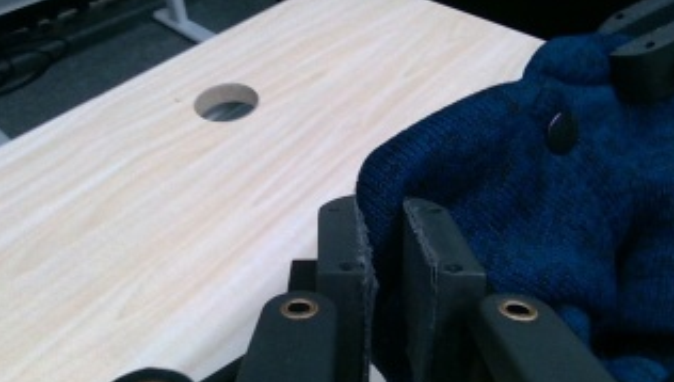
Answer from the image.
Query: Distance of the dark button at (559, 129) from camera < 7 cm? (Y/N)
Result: N
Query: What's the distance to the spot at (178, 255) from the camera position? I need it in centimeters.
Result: 26.7 cm
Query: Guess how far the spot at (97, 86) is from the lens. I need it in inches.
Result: 60.7 in
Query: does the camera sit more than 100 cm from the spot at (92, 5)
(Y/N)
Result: Y
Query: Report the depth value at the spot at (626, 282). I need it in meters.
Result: 0.124 m
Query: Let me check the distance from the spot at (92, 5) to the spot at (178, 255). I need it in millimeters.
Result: 2037 mm
